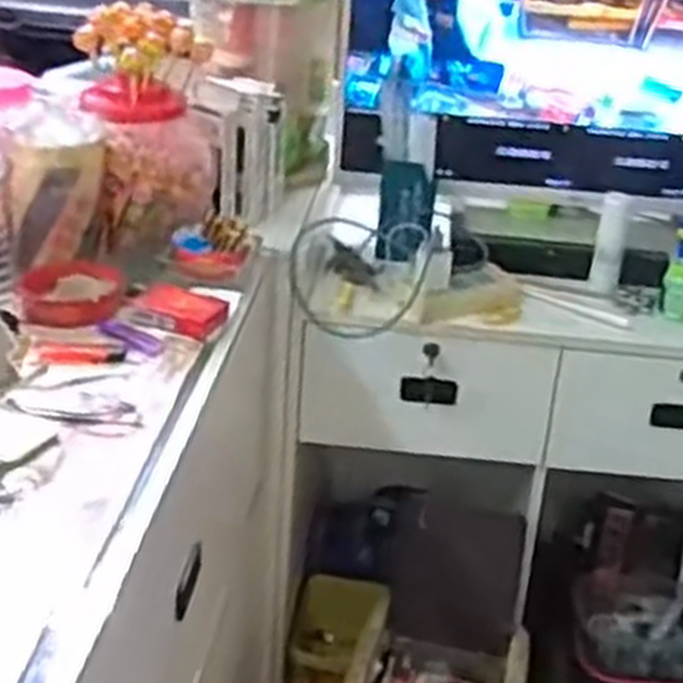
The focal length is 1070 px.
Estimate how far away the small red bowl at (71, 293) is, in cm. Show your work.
Endpoints: (19, 298), (124, 287)
Physical span: about 11.3 cm
Apparent span = sqrt((124 - 19)^2 + (298 - 287)^2) = 106 px
Distance = focal length * physical span / apparent span = 1070 * 11.3 / 106 = 114.1 cm
